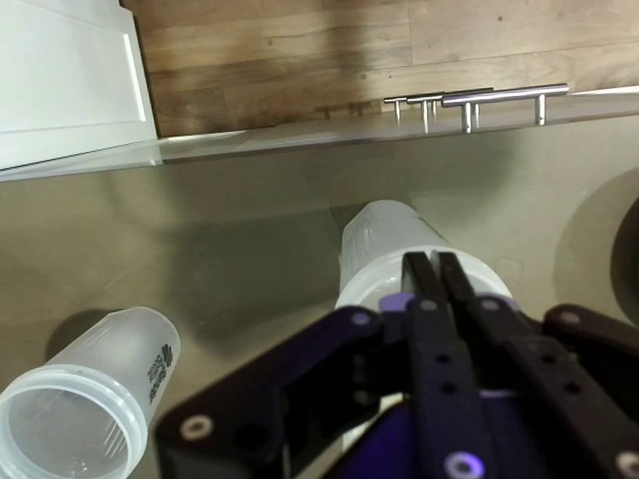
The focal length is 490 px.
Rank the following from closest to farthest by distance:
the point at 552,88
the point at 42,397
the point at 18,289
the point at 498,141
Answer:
1. the point at 42,397
2. the point at 498,141
3. the point at 18,289
4. the point at 552,88

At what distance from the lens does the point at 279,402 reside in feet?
0.31

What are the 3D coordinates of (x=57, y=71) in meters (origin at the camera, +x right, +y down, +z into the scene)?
(-0.392, -0.253, 0.756)

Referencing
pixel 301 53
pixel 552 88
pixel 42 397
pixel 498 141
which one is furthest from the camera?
pixel 301 53

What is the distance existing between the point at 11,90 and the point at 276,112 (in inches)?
27.59

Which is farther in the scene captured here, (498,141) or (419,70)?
(419,70)

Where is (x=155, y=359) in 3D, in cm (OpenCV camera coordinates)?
(-11.7, 8.6, 35.8)

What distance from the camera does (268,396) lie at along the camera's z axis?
0.09 metres

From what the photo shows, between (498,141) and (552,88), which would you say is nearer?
(498,141)

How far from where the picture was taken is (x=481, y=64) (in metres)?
1.24

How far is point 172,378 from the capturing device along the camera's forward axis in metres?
0.43

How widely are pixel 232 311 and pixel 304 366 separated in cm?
32.1

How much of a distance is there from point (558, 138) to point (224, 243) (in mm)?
279

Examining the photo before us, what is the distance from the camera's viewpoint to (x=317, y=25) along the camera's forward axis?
120.9 centimetres

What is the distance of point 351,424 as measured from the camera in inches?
4.62

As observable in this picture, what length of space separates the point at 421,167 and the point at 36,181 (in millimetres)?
297

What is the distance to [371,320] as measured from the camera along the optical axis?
120 mm

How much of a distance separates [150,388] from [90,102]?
67.1cm

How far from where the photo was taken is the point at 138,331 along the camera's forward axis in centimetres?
37.0

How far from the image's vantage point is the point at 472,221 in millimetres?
396

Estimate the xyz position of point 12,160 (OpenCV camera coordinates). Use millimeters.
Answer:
(-380, -98, 627)

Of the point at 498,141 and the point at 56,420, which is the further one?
the point at 498,141

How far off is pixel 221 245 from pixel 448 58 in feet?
3.42
